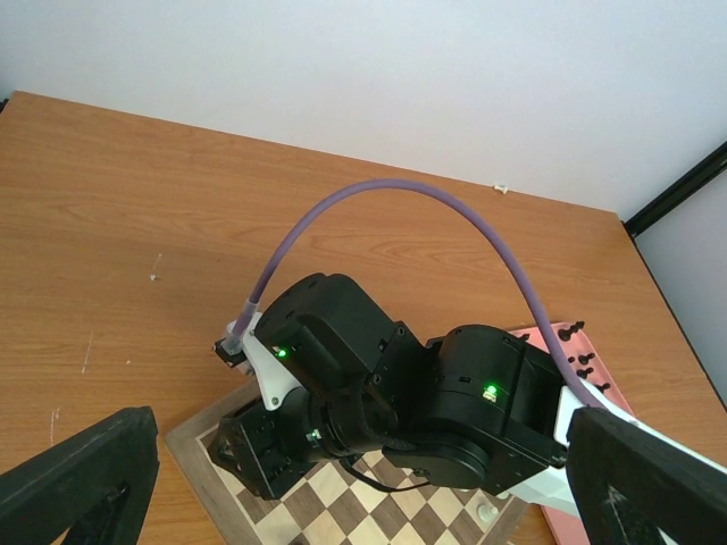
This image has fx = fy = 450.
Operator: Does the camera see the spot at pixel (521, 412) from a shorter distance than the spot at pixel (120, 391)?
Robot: yes
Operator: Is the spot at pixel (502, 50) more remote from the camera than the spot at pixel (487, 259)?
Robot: no
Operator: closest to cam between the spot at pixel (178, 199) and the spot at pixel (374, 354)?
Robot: the spot at pixel (374, 354)
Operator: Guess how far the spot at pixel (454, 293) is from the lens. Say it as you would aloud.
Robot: sixty-six centimetres
